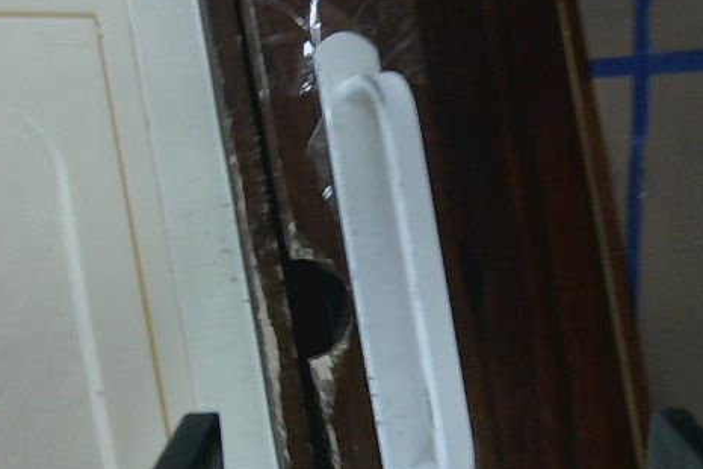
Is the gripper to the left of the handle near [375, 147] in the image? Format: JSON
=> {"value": false}
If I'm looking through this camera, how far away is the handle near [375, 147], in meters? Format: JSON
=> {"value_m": 0.277}
